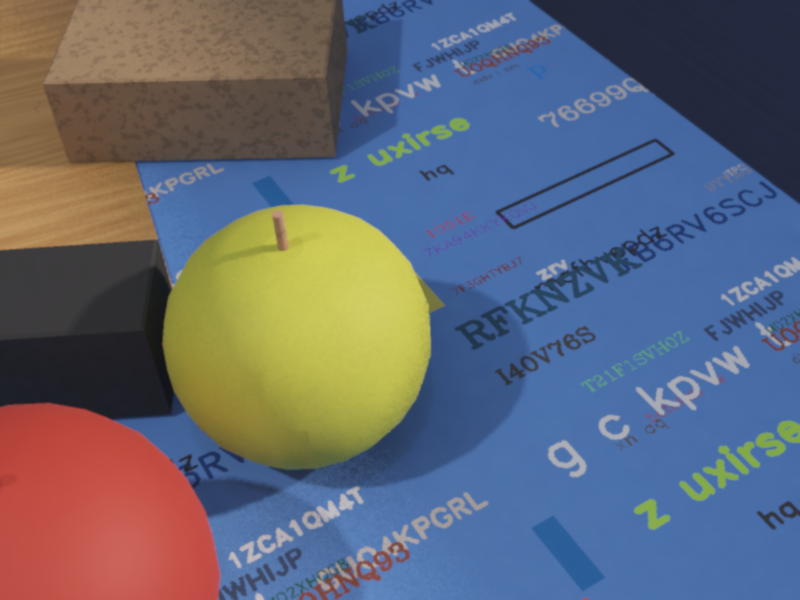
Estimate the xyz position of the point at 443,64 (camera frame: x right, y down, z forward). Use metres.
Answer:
(0.015, -0.084, 0.404)

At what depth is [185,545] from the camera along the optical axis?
0.215m

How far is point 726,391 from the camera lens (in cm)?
29.6

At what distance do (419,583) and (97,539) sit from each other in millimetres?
88

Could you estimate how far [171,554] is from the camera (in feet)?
0.690

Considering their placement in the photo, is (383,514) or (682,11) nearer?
(383,514)

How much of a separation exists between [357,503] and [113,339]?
7.2cm

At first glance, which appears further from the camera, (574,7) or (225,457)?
(574,7)

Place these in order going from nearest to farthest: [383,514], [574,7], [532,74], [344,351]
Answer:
[344,351]
[383,514]
[532,74]
[574,7]

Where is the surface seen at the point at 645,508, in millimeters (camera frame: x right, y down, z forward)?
(59, 50, 273)

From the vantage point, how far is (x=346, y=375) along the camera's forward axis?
24.9 centimetres

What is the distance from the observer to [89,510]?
0.667 feet

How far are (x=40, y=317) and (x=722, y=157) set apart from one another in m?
0.213

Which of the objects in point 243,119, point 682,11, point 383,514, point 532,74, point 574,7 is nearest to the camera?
point 383,514

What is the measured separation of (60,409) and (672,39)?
2.034 ft

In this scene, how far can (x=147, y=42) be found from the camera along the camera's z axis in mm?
363

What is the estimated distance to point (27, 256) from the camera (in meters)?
0.294

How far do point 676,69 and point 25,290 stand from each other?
58.0cm

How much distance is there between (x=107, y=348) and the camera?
27.9 centimetres

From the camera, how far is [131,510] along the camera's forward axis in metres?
0.208

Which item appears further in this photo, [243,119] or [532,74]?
[532,74]

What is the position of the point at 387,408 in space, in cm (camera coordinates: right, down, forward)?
(-0.3, 2.5, 26.0)

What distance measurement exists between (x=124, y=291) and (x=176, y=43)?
4.40 inches
